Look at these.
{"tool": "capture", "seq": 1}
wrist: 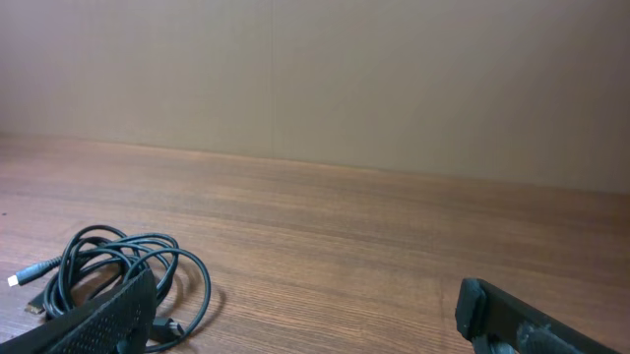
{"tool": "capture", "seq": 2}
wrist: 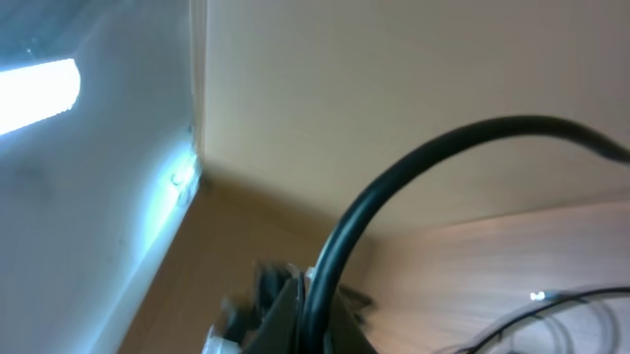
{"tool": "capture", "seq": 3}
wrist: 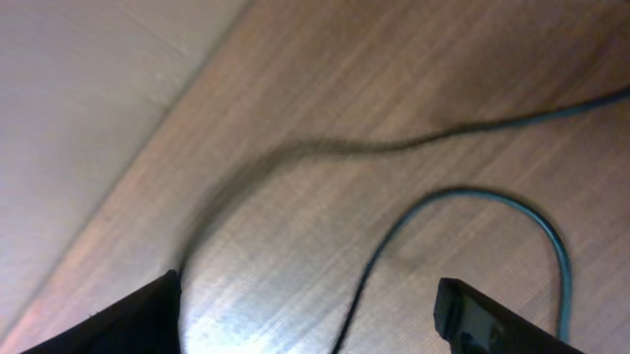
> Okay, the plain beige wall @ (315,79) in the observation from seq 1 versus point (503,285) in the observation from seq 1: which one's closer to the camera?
point (503,285) in the observation from seq 1
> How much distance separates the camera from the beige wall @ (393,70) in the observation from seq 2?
48.4 cm
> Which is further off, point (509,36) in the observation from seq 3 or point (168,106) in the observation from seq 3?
point (168,106) in the observation from seq 3
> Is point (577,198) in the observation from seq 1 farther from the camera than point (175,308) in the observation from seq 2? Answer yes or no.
no
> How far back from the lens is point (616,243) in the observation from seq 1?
42.1 cm
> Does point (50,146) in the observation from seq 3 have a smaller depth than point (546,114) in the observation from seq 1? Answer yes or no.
yes
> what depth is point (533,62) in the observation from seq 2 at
37.8 cm
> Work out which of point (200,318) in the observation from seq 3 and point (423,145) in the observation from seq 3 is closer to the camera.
point (423,145) in the observation from seq 3
